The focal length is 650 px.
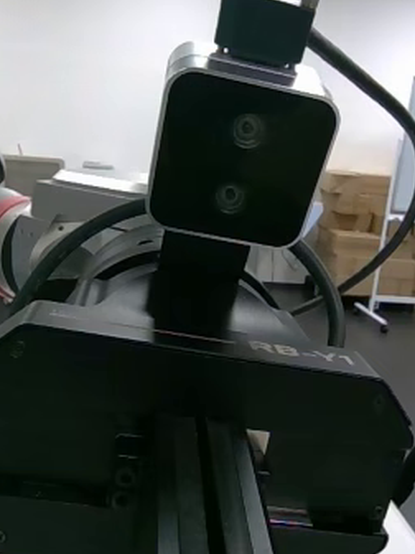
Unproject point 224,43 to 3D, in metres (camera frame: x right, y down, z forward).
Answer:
(0.004, -0.055, 0.162)

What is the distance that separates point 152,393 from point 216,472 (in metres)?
0.029

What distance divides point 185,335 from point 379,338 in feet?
14.343

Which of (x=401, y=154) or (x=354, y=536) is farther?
(x=401, y=154)

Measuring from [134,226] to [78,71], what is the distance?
4.608 m

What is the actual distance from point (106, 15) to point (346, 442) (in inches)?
190.74

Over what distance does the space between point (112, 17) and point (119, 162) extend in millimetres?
952

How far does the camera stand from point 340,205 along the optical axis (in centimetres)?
503.5

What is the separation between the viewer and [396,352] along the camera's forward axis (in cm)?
410.2

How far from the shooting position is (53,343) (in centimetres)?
14.8

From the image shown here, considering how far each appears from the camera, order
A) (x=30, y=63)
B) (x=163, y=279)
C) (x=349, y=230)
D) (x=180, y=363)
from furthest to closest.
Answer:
(x=349, y=230), (x=30, y=63), (x=163, y=279), (x=180, y=363)

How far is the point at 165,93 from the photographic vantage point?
0.514 ft

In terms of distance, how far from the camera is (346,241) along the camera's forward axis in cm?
492.4

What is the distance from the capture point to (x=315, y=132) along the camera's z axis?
0.158 metres

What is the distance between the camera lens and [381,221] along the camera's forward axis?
4.985 metres

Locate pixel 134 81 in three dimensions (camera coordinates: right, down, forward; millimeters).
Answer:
(-504, -1338, 4673)

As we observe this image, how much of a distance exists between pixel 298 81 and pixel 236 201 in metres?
0.032

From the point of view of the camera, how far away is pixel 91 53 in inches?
181.38

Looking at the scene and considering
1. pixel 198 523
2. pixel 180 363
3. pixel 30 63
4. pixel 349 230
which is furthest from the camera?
pixel 349 230

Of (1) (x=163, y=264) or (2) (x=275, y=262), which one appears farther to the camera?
(2) (x=275, y=262)

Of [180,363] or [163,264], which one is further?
[163,264]

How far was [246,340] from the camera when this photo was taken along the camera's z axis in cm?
16.9

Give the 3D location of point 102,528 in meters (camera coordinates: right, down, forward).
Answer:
(-0.026, 0.063, 0.158)
